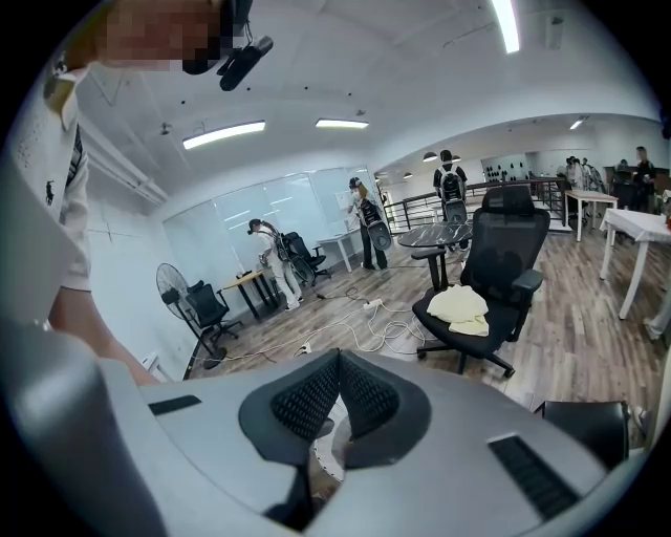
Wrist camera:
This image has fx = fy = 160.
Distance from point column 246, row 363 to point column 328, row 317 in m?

about 1.29 m

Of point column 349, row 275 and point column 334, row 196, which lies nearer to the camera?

point column 349, row 275

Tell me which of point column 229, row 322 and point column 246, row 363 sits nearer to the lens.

point column 246, row 363

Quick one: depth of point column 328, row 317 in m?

about 2.16 m

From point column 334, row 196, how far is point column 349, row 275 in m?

about 2.63 m

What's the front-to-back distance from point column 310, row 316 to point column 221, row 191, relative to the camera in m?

about 0.65 m

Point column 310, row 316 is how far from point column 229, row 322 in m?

about 2.30 m

